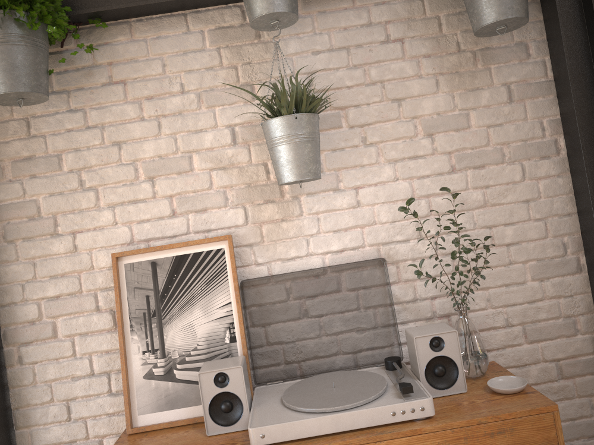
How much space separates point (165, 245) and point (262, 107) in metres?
0.59

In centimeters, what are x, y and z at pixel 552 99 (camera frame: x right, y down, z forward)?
(92, -44, 188)

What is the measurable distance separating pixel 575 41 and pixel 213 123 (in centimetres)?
132

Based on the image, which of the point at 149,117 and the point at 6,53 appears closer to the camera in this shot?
the point at 6,53

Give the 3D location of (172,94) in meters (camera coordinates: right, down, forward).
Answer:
(-0.44, -0.45, 1.84)

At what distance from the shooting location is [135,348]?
5.77ft

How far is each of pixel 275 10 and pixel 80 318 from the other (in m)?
1.22

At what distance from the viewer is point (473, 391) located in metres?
1.61

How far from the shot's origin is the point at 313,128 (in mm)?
1624

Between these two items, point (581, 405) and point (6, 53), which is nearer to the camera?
point (6, 53)

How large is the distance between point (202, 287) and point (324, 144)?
0.65 metres

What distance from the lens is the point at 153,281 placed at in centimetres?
179

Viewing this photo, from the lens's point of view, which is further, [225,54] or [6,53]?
[225,54]

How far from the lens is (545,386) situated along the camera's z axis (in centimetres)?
188

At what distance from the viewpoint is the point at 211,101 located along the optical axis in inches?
72.7

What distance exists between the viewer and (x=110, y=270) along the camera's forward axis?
6.05ft

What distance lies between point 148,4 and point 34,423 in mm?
1484

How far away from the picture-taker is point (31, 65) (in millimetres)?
1605

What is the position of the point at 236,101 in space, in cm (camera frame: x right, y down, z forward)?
(-21, -43, 185)

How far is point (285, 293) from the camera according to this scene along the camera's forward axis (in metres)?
1.84

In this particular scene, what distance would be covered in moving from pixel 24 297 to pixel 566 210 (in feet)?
6.33
